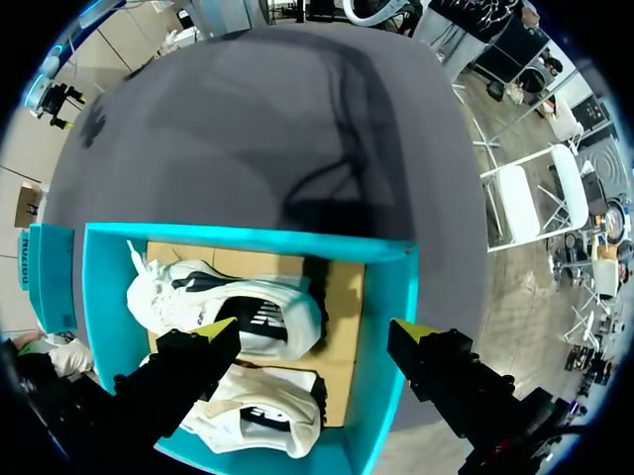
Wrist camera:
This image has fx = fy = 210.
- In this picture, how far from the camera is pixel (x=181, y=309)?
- 0.174 m.
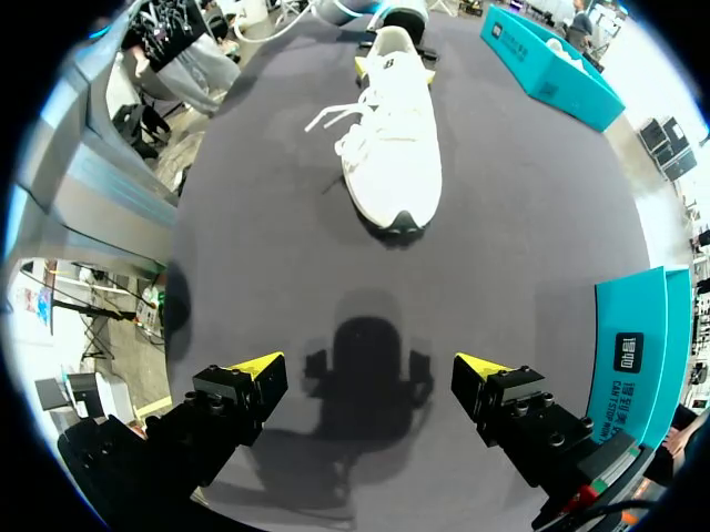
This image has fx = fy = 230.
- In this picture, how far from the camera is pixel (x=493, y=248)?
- 0.245 m.
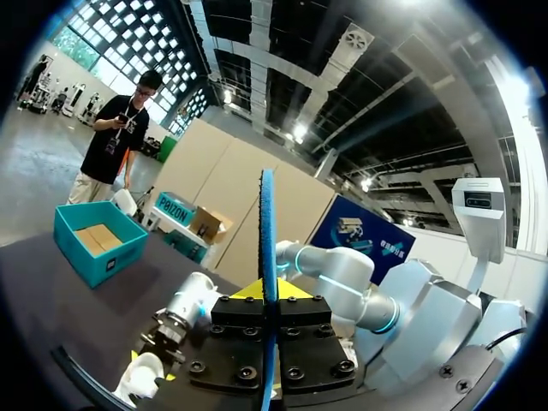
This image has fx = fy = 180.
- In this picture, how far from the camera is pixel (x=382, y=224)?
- 1.661 m.
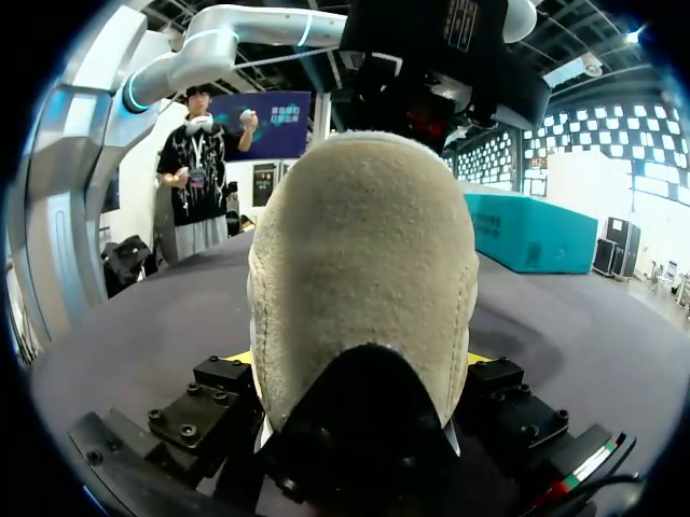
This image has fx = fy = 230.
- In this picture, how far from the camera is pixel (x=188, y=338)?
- 0.144 m.
